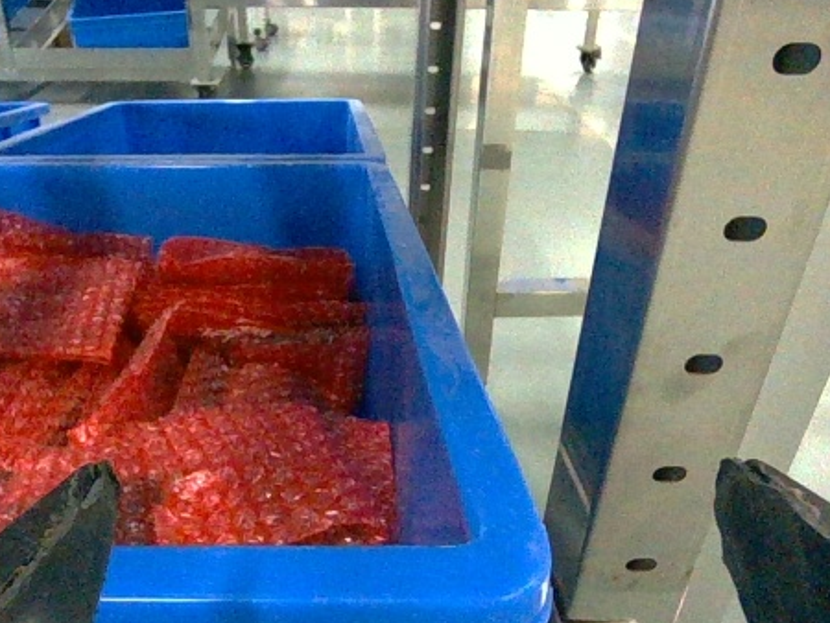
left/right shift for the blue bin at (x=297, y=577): 19 mm to the left.
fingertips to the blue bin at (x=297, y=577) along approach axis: 27 mm.
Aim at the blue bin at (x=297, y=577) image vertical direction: Down.
